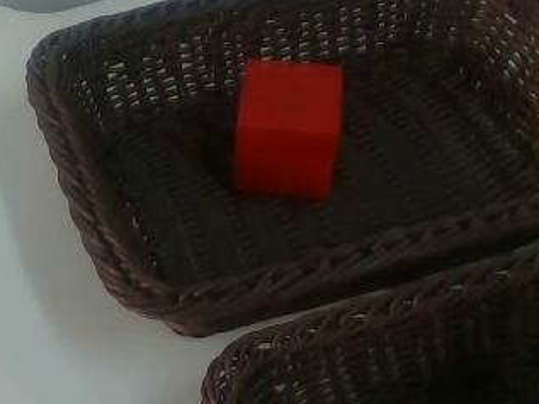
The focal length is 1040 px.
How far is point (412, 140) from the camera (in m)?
0.574
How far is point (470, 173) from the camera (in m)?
0.558
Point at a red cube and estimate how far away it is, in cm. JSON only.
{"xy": [291, 101], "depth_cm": 51.7}
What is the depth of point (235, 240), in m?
0.533
